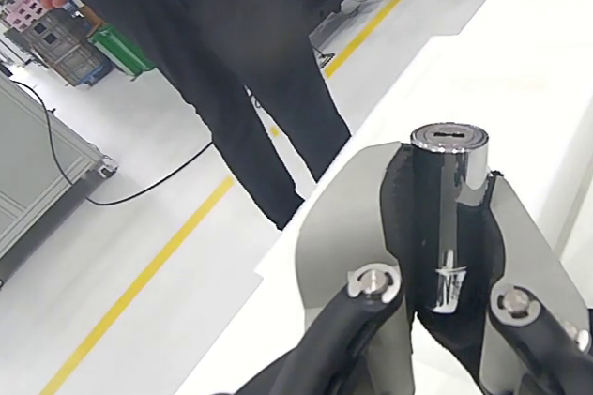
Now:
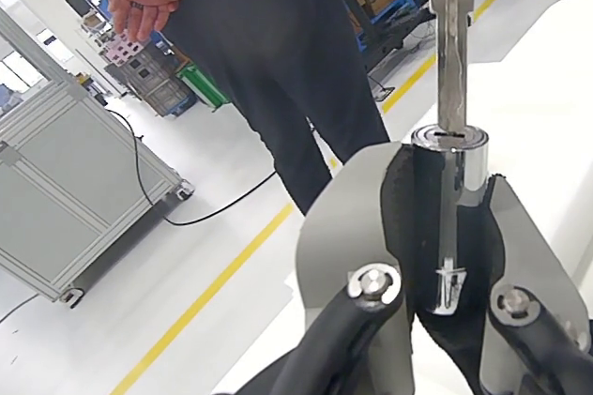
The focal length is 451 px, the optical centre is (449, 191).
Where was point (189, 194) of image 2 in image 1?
[112, 171]
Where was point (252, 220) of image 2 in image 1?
[187, 196]
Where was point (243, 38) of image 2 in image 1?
[173, 3]
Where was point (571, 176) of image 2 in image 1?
[547, 155]
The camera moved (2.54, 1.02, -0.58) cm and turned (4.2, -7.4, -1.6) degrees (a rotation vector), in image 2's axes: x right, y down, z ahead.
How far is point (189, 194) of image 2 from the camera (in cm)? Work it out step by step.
Same point in image 1: (112, 171)
Lens distortion: too large to triangulate
Estimated depth ≈ 289.9 cm
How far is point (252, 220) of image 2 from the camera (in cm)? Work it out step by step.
Same point in image 1: (187, 196)
Lens distortion: small
With the camera's turn undone = (187, 196) rotated by (-4.2, 7.4, 1.6) degrees = (259, 222)
Parallax in x = 259 − 252 = 7 px, too small to triangulate
Estimated depth ≈ 217.1 cm
